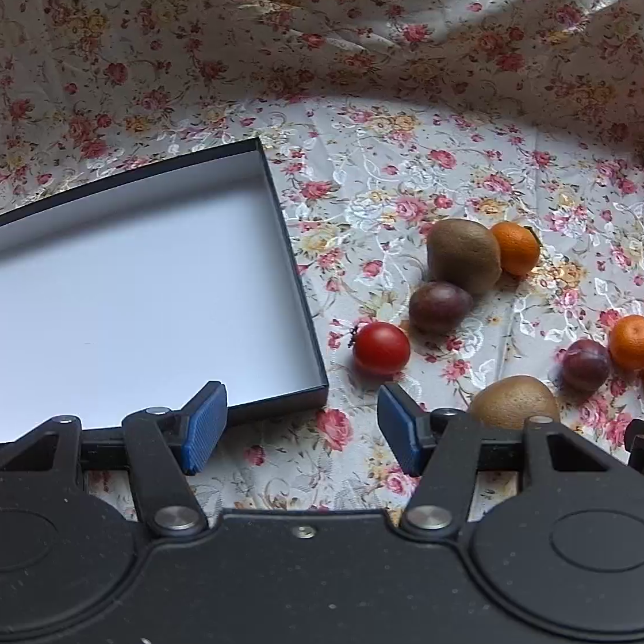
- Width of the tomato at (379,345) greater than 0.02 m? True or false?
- true
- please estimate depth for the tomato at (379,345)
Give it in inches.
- Roughly 10 in.
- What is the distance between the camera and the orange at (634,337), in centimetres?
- 24 cm from the camera.
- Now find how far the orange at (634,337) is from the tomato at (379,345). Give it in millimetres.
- It comes to 189 mm.
